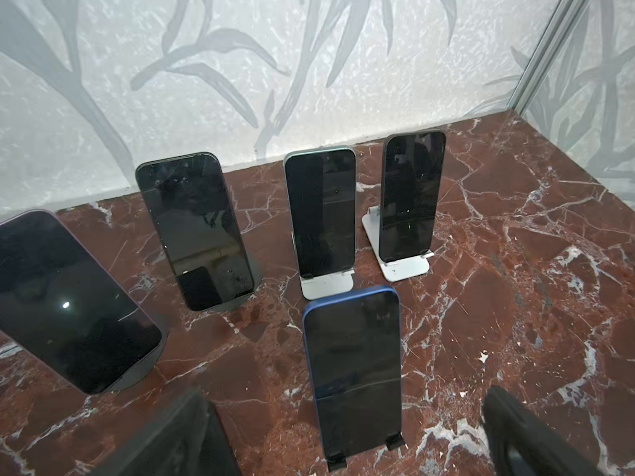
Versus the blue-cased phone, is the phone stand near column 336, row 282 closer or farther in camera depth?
farther
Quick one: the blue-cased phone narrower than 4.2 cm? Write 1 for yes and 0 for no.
0
